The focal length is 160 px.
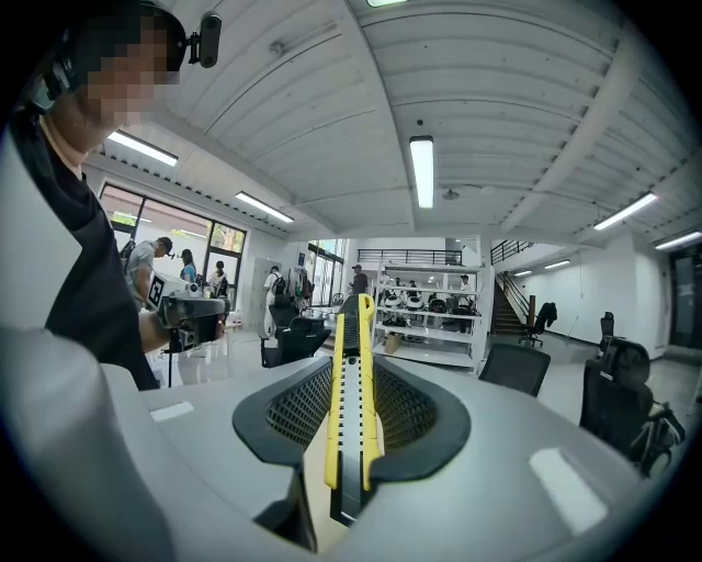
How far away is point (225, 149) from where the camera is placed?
57.44 inches

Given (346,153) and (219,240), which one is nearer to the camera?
(346,153)

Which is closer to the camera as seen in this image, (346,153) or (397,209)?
(346,153)

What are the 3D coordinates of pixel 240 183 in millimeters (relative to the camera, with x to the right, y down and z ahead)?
(-2011, -1641, 2353)

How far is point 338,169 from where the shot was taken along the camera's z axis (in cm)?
201.9

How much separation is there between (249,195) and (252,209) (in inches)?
63.07

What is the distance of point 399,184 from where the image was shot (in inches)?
87.92

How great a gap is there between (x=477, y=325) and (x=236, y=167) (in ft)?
15.707

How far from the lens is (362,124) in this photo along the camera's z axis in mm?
1286

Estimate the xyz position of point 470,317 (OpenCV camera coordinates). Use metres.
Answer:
(1.990, 0.711, 2.457)

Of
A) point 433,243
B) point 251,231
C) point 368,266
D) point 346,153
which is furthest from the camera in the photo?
point 433,243

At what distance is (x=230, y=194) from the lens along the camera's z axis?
2671mm

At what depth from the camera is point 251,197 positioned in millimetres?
2113

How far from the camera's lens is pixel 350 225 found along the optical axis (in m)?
4.070

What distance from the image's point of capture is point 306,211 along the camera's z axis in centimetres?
312.5

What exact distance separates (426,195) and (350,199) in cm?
142.8

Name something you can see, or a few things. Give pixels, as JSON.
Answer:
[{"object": "knife", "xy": [352, 406]}]

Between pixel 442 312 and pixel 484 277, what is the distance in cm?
110.2
